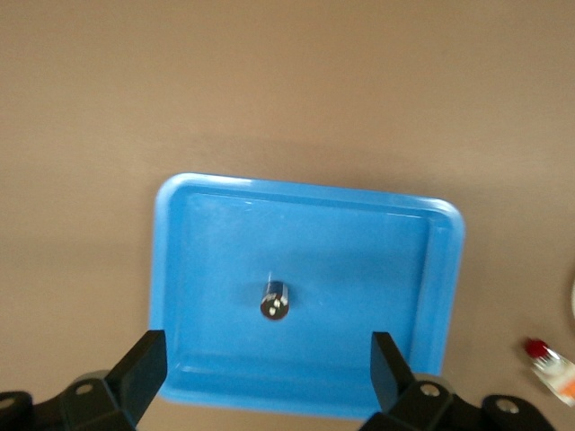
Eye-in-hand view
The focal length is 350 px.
Comparing distances from the fingertips to the capacitor seen at [274, 299] and to the blue tray seen at [359, 260], the shorter one belongs to the capacitor.
